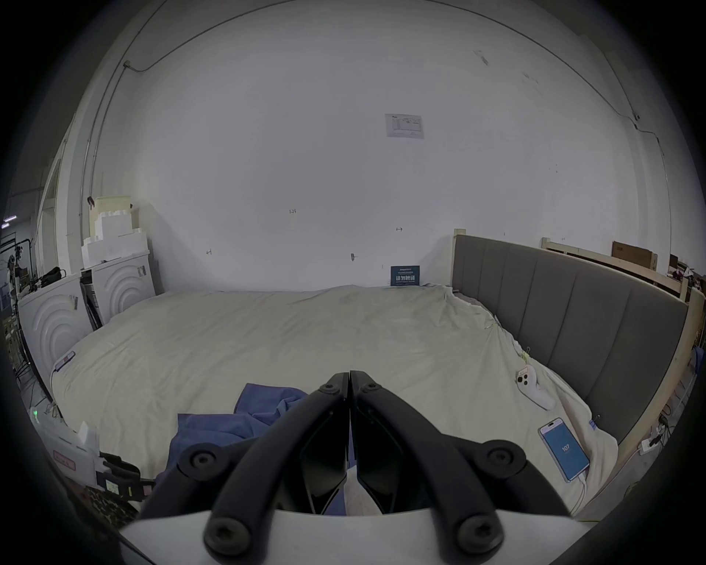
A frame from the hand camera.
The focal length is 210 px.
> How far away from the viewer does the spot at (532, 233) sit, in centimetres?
111.2
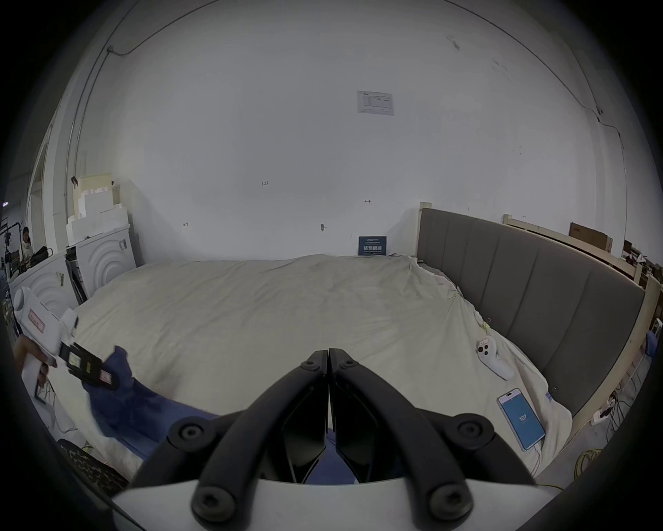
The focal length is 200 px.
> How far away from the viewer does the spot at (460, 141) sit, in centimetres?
95.8
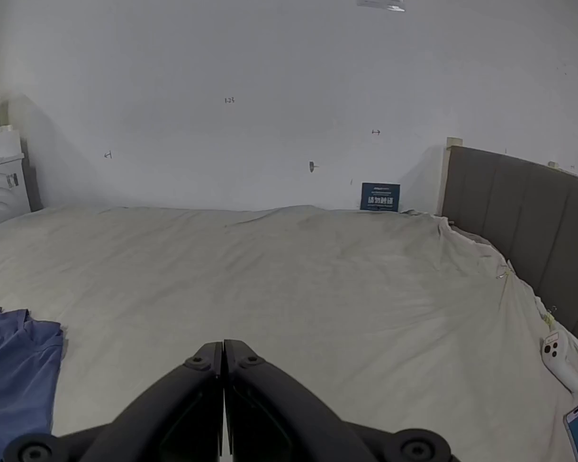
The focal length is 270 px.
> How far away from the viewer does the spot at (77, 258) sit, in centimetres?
59.5
